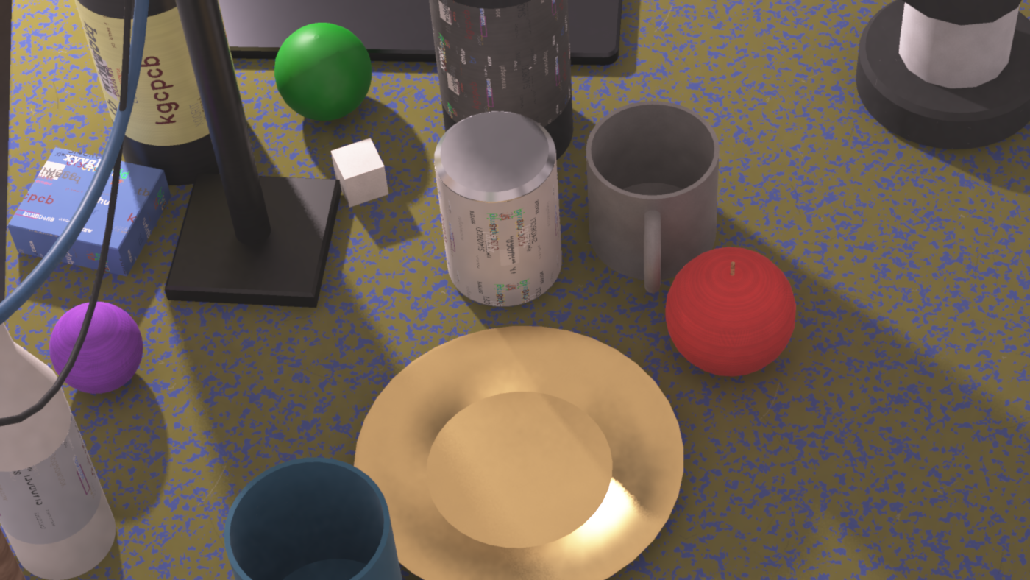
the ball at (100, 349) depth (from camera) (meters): 1.19
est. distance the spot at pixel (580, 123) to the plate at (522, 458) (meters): 0.28
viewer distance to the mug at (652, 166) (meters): 1.30
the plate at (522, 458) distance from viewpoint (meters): 1.18
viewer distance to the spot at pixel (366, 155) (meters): 1.31
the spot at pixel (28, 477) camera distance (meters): 1.07
